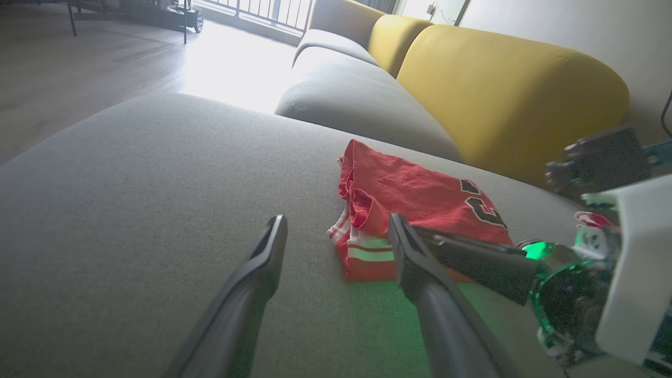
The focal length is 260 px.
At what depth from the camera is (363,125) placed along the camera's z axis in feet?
2.286

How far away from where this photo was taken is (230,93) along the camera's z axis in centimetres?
143.6

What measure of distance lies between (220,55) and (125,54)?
24.99 inches

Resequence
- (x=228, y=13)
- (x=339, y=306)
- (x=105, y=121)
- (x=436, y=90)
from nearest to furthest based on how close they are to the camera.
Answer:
(x=339, y=306) < (x=105, y=121) < (x=436, y=90) < (x=228, y=13)

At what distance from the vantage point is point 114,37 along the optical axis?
1.625m

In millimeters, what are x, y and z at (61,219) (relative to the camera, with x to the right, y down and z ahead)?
(-225, 33, 199)

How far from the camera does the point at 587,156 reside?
14.0cm

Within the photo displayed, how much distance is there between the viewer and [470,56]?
0.881m

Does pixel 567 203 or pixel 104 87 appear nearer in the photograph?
pixel 567 203

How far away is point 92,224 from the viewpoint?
0.203m

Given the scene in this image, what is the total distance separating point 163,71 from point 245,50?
3.299ft

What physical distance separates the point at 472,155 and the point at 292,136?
581mm

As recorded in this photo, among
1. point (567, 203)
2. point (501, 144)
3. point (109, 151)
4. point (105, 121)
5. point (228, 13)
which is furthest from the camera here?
point (228, 13)

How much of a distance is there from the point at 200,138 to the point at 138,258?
19.1 centimetres

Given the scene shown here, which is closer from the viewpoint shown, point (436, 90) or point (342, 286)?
point (342, 286)

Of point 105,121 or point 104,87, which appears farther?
point 104,87

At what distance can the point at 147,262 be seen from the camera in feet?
0.629

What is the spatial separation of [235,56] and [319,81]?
5.141 ft

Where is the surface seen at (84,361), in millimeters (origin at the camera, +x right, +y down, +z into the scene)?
(-150, 109, 141)

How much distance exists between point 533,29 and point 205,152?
4.559 ft

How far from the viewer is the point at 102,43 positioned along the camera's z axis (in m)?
1.495

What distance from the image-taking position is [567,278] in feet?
0.427

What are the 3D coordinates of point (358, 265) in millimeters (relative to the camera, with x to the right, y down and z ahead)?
(21, 77, 230)
